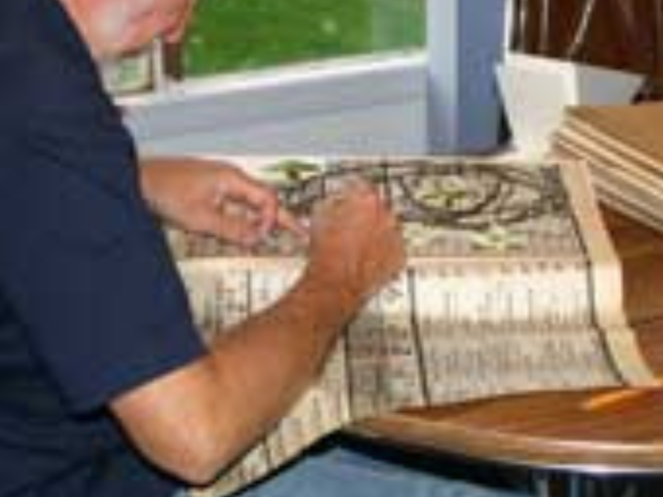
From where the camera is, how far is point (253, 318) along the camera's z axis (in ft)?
4.55

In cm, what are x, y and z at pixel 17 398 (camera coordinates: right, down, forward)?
(-27, 13, 146)

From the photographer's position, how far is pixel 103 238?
1.27m

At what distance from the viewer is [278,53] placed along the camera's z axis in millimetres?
3103

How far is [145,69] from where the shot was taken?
9.60 feet

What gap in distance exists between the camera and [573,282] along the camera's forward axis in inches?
58.1

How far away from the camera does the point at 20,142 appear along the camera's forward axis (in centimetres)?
128

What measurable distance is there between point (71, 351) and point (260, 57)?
6.07 feet

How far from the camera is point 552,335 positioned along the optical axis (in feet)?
4.74

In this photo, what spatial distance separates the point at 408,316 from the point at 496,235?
5.4 inches

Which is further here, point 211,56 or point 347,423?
point 211,56

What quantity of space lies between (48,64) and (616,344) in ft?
1.71

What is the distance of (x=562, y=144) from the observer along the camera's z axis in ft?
6.08

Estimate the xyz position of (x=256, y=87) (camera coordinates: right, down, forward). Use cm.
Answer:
(-13, -28, 296)

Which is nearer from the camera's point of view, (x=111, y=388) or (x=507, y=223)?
(x=111, y=388)

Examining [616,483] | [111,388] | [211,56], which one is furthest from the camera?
[211,56]

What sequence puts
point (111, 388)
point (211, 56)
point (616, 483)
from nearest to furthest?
point (111, 388) < point (616, 483) < point (211, 56)

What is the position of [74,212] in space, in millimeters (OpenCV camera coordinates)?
(-189, -27, 1268)

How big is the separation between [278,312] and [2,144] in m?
0.26

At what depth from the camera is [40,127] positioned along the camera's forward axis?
1.28 m

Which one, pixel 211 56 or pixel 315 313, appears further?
pixel 211 56

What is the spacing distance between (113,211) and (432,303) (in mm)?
324

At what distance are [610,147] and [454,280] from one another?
377 millimetres
